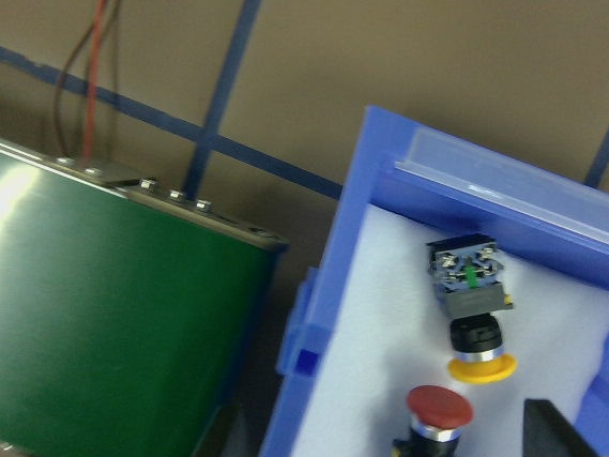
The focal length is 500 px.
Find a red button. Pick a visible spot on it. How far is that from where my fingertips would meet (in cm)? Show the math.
Where the fingertips would meet: at (381, 415), depth ≈ 16.0 cm
Red button: at (439, 407), depth ≈ 28.2 cm
Forward = object depth - fingertip depth = 28.2 - 16.0 = 12.2 cm
Right of the fingertips ≈ 4.2 cm
Down from the fingertips ≈ 3.9 cm
Total distance = √(forward² + right² + down²) = √(12.2² + 4.2² + 3.9²) = 13.5 cm
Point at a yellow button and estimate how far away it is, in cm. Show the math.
Pixel: (481, 368)
Edge pixels: (449, 373), (516, 367)
Apparent span = √((516 - 449)² + (373 - 367)²) = 67 px
True span ≈ 3.9 cm
Distance = focal length · true span / apparent span = 500 · 3.9 / 67 = 29.1 cm
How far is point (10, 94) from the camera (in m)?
0.303
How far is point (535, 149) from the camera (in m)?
0.317
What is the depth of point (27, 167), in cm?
24.1
